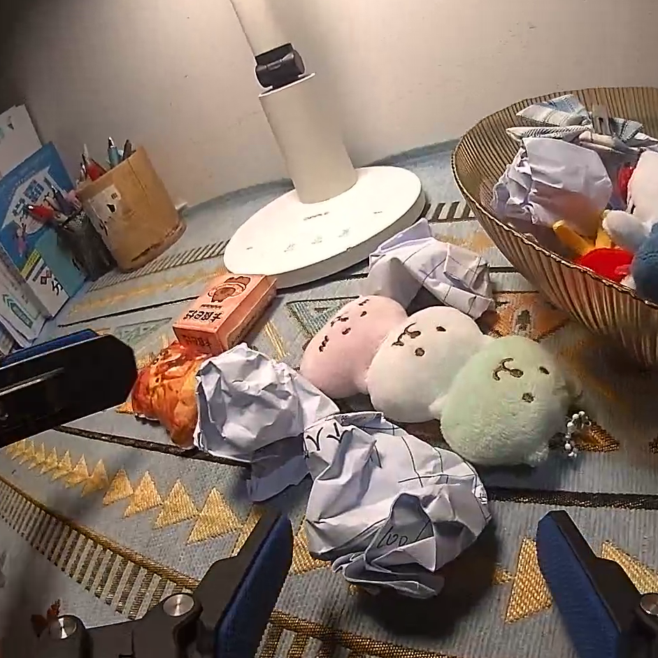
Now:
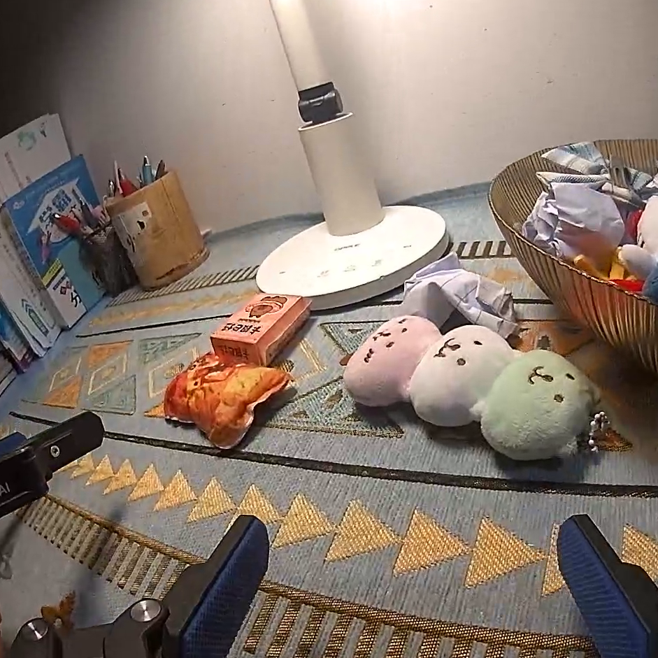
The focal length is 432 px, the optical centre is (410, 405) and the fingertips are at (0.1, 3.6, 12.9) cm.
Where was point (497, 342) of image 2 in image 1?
[464, 325]
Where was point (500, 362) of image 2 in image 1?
[466, 350]
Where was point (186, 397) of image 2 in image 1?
[149, 395]
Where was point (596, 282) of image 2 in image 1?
[567, 266]
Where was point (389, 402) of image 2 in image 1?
[348, 395]
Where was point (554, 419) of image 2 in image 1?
[521, 423]
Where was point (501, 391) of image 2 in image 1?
[462, 387]
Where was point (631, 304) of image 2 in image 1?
[610, 293]
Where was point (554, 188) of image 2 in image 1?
[526, 144]
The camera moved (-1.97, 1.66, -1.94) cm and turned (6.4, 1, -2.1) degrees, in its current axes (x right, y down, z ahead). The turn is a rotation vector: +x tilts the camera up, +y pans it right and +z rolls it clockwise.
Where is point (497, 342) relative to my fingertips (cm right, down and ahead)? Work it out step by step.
In image 1: (464, 325)
Lens distortion: small
Without the rotation = (464, 325) rotated by (-6.4, -1, 2.1) degrees = (458, 376)
Shift in x = 458 - 497 = -39 px
Pixels from centre = 458 - 410 = 48 px
Depth = (focal length × move right - pixels from centre × move ahead) / shift = (432 × (-1.97) - 48 × (-1.94)) / (-39) = (-851.04 - (-93.12)) / (-39) = -757.92 / (-39) = 19.4 cm
Right of the camera = (x - centre x) × depth / focal length = (497 - 410) × 19.4 / 432 = 3.9 cm
Down from the camera = (y - centre y) × depth / focal length = (342 - 405) × 19.4 / 432 = -2.8 cm
From the fingertips = (right, down, depth) - fingertips = (3.9, -2.8, 19.4) - (0.1, 3.6, 12.9) = (3.8, -6.4, 6.5) cm
Between the fingers? no
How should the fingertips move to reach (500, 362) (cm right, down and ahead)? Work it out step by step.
In image 1: (466, 350)
Lens distortion: small
Without the rotation = (466, 350) rotated by (-6.4, -1, 2.1) degrees = (459, 401)
Shift in x = 459 - 500 = -41 px
Pixels from centre = 459 - 410 = 49 px
Depth = (focal length × move right - pixels from centre × move ahead) / shift = (432 × (-1.97) - 49 × (-1.94)) / (-41) = (-851.04 - (-95.06)) / (-41) = -755.98 / (-41) = 18.4 cm
Right of the camera = (x - centre x) × depth / focal length = (500 - 410) × 18.4 / 432 = 3.8 cm
Down from the camera = (y - centre y) × depth / focal length = (362 - 405) × 18.4 / 432 = -1.8 cm
From the fingertips = (right, down, depth) - fingertips = (3.8, -1.8, 18.4) - (0.1, 3.6, 12.9) = (3.7, -5.4, 5.5) cm
Between the fingers? no
